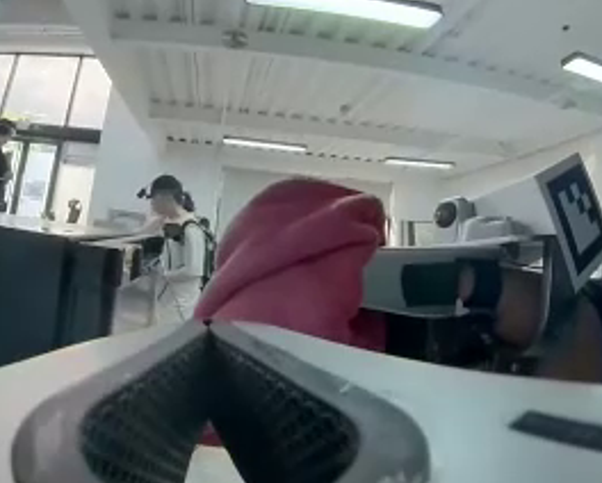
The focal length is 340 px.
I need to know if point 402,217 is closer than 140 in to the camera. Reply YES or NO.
NO
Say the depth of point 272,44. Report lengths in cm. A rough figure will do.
246 cm
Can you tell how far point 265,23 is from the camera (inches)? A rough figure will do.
93 in
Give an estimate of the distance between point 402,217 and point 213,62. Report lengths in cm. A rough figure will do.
393 cm
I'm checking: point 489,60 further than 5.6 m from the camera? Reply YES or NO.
NO
